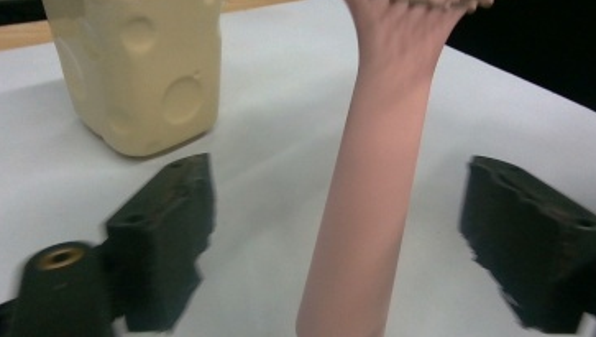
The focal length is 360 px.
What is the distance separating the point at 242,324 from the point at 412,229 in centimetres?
12.8

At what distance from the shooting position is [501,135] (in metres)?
0.35

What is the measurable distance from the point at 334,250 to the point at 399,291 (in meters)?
0.10

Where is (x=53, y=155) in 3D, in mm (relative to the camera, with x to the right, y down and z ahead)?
(-159, -9, 233)

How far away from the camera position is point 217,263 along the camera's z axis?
0.646 feet

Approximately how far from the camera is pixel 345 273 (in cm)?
12.7

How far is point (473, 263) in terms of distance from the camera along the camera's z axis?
22.7cm

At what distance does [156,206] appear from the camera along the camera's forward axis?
0.07 meters

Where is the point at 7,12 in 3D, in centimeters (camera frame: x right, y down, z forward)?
(-132.7, -71.3, 164.2)

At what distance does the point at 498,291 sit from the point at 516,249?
6.58 inches

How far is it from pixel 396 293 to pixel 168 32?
0.19m

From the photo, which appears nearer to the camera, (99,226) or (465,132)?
(99,226)

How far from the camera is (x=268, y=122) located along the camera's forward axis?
0.30m

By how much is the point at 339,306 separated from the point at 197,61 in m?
0.17

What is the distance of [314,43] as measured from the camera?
0.44 m

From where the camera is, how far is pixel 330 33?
18.67 inches

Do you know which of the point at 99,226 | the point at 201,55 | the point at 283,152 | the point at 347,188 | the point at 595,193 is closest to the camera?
the point at 347,188

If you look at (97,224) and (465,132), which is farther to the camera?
(465,132)

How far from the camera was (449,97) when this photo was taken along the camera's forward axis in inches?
15.60

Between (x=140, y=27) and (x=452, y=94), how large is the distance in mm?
338

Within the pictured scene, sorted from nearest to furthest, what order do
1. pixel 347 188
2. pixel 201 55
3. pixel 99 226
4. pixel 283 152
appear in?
pixel 347 188 → pixel 99 226 → pixel 201 55 → pixel 283 152

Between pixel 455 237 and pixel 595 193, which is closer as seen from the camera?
pixel 455 237

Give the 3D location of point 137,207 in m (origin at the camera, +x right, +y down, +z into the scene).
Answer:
(-0.032, 0.008, 0.071)
